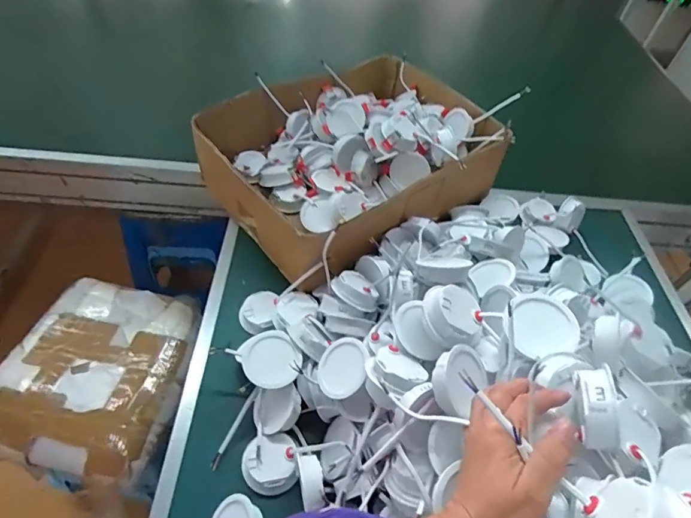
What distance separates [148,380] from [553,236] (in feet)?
2.58

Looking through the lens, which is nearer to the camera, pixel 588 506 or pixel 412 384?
pixel 588 506

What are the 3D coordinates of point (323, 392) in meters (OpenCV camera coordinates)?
(-0.027, 0.164, 0.536)

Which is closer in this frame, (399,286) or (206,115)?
(399,286)

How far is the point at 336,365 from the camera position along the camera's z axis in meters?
0.53

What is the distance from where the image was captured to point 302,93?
85.1 cm

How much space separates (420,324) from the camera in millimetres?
522

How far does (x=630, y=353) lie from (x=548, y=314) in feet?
0.47

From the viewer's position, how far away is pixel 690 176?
3.832 feet

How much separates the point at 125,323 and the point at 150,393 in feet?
0.55

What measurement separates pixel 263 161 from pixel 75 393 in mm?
536

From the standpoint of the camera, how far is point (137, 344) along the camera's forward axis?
85.3 cm

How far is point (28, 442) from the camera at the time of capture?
28.89 inches

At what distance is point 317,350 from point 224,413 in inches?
5.93

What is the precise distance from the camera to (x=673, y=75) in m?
2.09

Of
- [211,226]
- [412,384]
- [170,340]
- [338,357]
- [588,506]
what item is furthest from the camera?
[211,226]

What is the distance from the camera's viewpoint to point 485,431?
13.46 inches

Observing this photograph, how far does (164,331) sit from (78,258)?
1.04 meters

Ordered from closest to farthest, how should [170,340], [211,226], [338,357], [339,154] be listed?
[338,357]
[339,154]
[170,340]
[211,226]

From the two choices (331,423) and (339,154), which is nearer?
(331,423)

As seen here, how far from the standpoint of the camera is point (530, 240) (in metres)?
0.76

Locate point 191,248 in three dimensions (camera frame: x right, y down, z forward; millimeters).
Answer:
(-397, -27, 1134)

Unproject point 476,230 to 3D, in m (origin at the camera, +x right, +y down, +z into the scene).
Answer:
(0.208, -0.045, 0.693)
